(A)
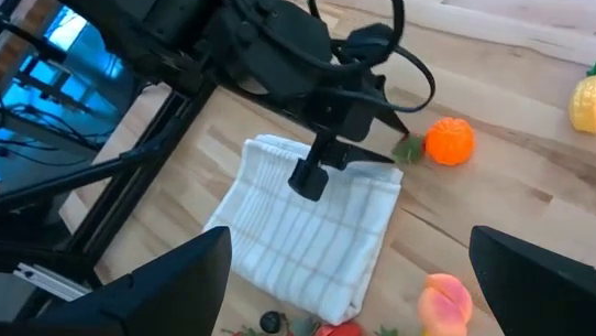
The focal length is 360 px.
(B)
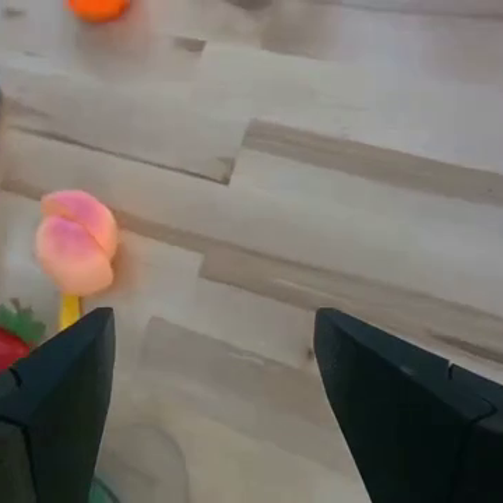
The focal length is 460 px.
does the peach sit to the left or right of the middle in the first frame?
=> right
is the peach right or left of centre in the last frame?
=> left
